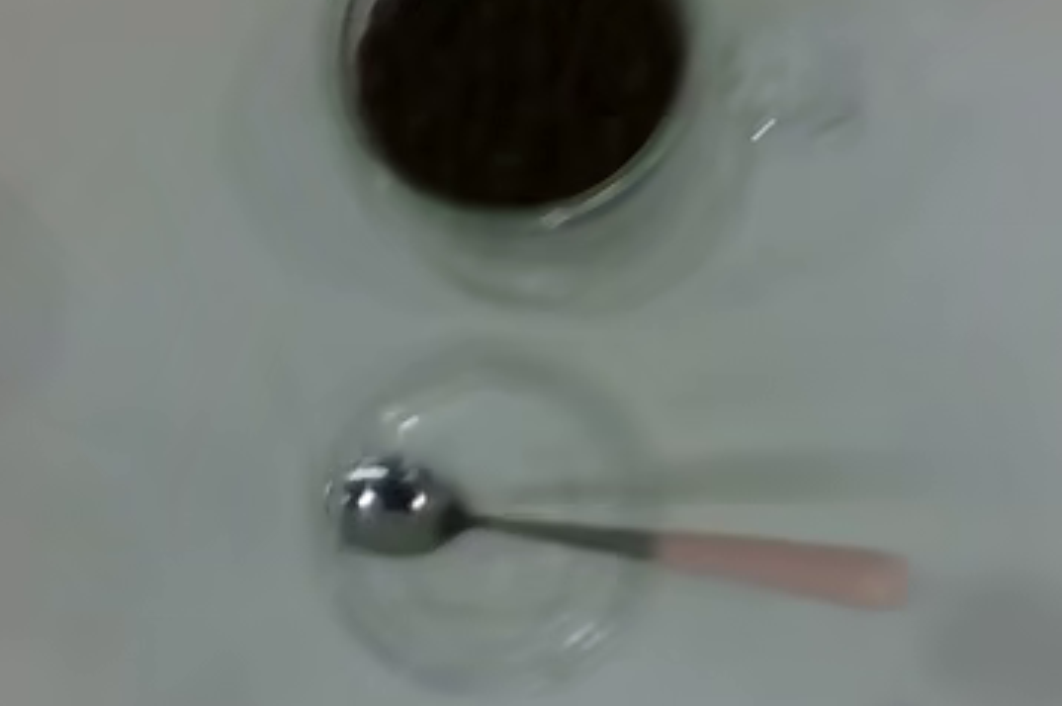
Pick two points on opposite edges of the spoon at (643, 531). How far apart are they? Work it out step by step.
Actual size: about 14.7 cm
Edge pixels: (330, 499), (900, 558)
Apparent size = sqrt((900 - 330)^2 + (558 - 499)^2) = 573 px
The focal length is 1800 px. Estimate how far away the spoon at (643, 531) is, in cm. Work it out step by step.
Depth = focal length * actual size / apparent size = 1800 * 14.7 / 573 = 46.2 cm
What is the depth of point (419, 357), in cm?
47.6
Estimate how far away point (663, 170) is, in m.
0.472
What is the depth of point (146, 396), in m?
0.486
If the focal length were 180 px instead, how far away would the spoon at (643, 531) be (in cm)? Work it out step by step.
Depth = focal length * actual size / apparent size = 180 * 14.7 / 573 = 4.6 cm
